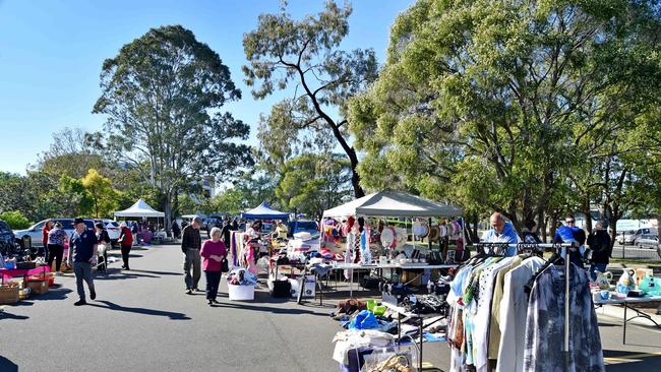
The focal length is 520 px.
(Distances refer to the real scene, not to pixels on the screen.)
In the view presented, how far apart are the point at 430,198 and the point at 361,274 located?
3156mm

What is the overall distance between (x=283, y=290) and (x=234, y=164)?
1444 inches

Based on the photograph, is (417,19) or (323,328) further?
(417,19)

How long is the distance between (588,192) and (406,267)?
14101 mm

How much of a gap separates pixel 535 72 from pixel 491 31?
1.93m

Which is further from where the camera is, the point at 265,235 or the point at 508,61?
the point at 265,235

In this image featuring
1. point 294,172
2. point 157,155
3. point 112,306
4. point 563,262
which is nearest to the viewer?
point 563,262

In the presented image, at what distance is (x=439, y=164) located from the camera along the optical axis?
1446 cm

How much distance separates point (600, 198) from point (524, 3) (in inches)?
590

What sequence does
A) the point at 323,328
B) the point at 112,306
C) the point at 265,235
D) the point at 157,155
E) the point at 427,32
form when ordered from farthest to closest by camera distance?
the point at 157,155 > the point at 265,235 > the point at 427,32 > the point at 112,306 > the point at 323,328

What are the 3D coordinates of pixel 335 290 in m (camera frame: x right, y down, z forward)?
(0.11, 2.57, 12.82)

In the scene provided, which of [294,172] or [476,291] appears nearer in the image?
[476,291]

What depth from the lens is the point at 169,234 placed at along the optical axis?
151 ft

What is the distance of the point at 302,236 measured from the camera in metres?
15.2

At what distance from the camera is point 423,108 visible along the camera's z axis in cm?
1495

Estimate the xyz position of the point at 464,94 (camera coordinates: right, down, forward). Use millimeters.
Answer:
(3012, -2073, 11695)

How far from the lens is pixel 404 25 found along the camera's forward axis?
15.8 m

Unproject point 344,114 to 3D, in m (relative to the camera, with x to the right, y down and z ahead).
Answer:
(0.63, -3.29, 23.83)

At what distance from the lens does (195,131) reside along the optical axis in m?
45.0

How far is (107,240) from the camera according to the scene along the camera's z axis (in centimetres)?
1794

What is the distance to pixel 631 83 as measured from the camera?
11.6 meters

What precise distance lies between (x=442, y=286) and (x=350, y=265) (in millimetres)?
3767

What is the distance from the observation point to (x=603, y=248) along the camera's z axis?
10938mm
